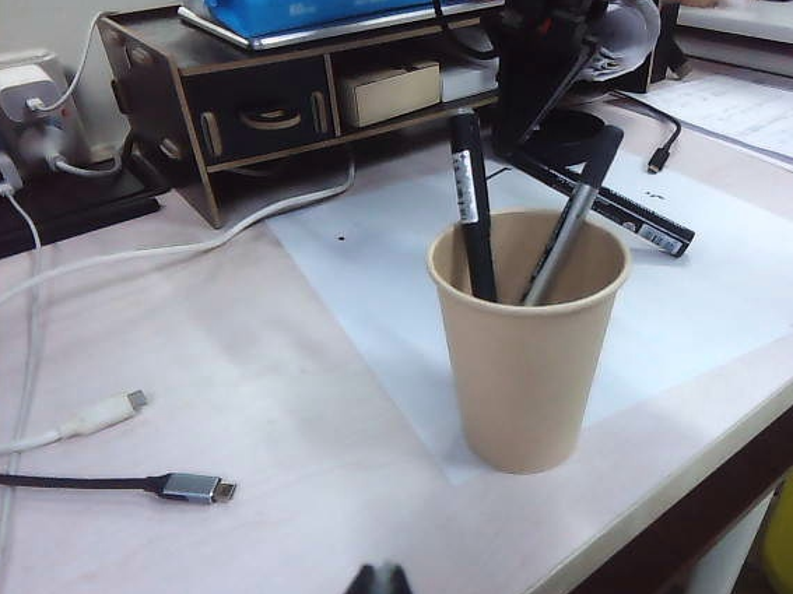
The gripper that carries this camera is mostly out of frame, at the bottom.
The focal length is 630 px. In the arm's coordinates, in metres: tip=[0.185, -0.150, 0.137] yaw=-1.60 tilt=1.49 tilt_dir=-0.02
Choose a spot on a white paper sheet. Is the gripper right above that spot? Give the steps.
White paper sheet: pixel (743, 295)
Going straight down, the gripper lands: below the picture
Offset right in the picture ~ 0.171 m
Offset up in the picture ~ 0.265 m
Picture right, in the arm's axes = (cos(yaw), sin(yaw)) = (cos(-1.60), sin(-1.60)) = (-0.029, -1.000)
Picture up, in the arm's axes = (-sin(yaw), cos(yaw)) = (1.000, -0.029)
Move = offset right * picture right + offset up * picture up = 0.171 * (-0.029, -1.000) + 0.265 * (1.000, -0.029) = (0.260, -0.179) m
Goal = tip + move = (0.185, -0.150) + (0.260, -0.179) = (0.445, -0.329) m
Length of the move = sqrt(0.260**2 + (-0.179)**2) = 0.316 m
Lined up (within 0.02 m)? 0.316 >= 0.02, so no
